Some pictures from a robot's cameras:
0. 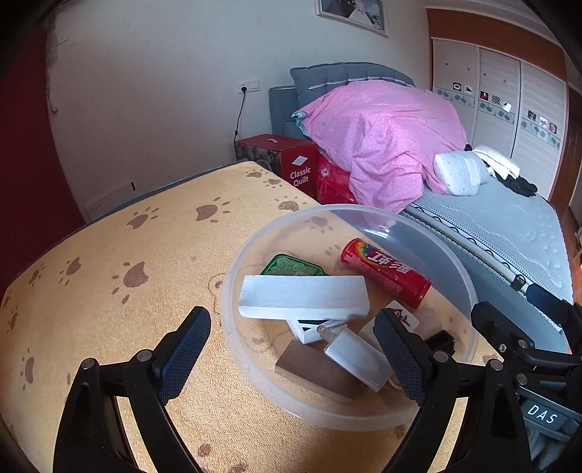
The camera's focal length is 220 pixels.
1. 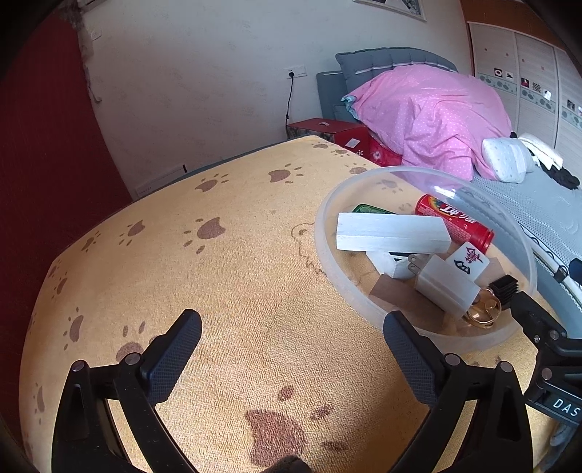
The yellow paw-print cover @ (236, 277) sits 20.7 cm from the camera.
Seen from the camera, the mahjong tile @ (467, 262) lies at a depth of 13.1 cm.
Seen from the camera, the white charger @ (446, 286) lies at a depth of 12.0 cm.
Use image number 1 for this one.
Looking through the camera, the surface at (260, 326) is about 16.6 cm away.
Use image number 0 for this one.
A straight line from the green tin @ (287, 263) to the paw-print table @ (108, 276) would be 23.9 cm long.
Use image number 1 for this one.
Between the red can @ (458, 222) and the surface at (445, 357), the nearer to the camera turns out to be the surface at (445, 357).
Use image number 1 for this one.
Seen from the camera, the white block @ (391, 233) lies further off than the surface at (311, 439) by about 5.2 cm.
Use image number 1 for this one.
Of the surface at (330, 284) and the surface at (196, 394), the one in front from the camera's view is the surface at (196, 394).
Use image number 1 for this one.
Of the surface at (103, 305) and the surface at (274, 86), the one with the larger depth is the surface at (274, 86).
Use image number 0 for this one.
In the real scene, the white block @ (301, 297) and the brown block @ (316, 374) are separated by 5.6 cm, point to point.
